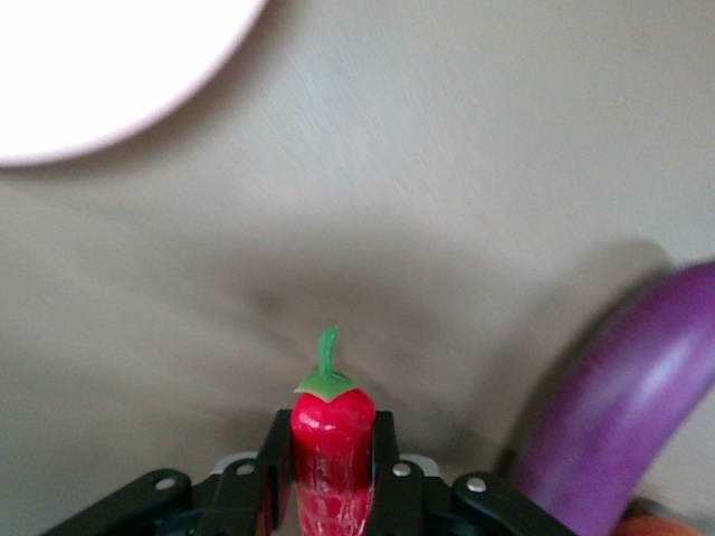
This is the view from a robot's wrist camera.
1. Determine whether the red chili pepper at pixel (332,431) is positioned at a distance of less than 100mm from the camera.
(1) No
(2) Yes
(1) No
2. What's the z-distance of point (189,146) from the camera?
(1) 293mm
(2) 159mm
(2) 159mm
3. Camera-to-point (415,147) range?
(1) 165mm
(2) 78mm
(1) 165mm
4. How far is point (335,332) from where the picture was taken?
(1) 663mm
(2) 321mm
(3) 156mm
(4) 1368mm
(3) 156mm
5. What distance is there between point (189,146) and the red chili pepper at pixel (332,431)?
(1) 63mm
(2) 113mm
(3) 35mm
(2) 113mm
6. How far off is point (108,442) from whoever took this picture?
(1) 38mm
(2) 178mm
(3) 82mm
(4) 387mm
(2) 178mm
7. Now find how far point (240,156) is from point (108,442).
(1) 130mm
(2) 221mm
(1) 130mm
8. I'd like the distance from the camera to point (240,156).
(1) 259mm
(2) 62mm
(3) 161mm
(4) 100mm
(3) 161mm
